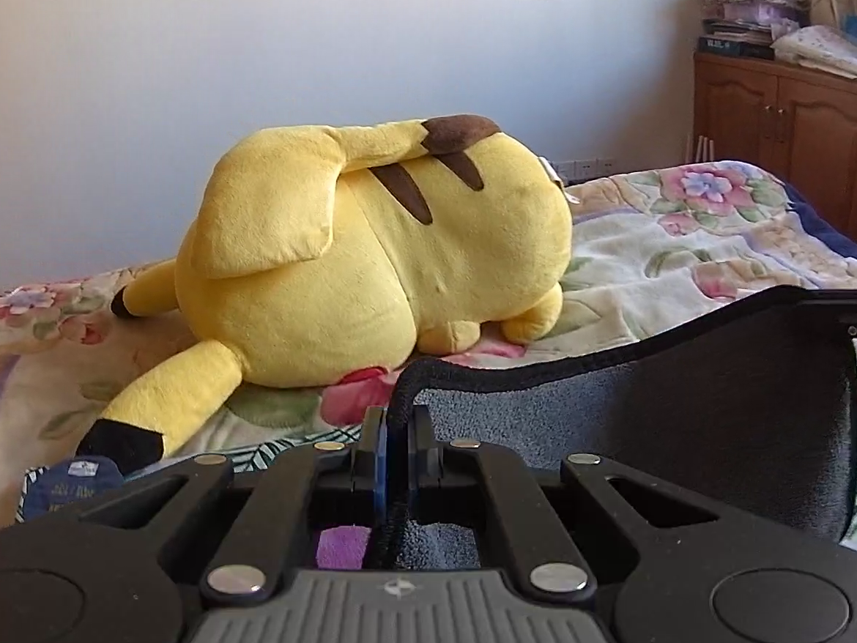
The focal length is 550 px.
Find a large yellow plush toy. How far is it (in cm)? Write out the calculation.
Pixel: (332, 253)
Endpoints: (259, 131), (339, 380)
Size in the image = √((339 − 259)² + (380 − 131)²) = 262 px
True size ≈ 22.7 cm
Depth = focal length × true size / size in the image = 550 × 22.7 / 262 = 47.7 cm
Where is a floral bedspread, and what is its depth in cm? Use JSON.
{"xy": [15, 375], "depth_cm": 47.3}
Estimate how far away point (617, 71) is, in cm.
150.5
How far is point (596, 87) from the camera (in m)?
1.517
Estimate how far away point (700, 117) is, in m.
1.590
